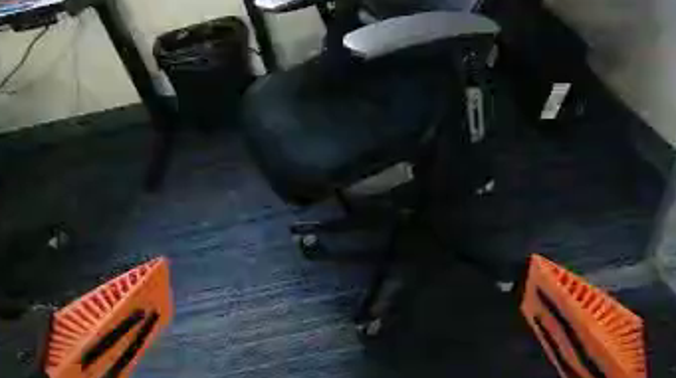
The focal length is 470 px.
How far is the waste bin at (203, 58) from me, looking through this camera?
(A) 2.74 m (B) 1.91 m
(B) 1.91 m
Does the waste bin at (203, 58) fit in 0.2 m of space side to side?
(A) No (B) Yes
(A) No
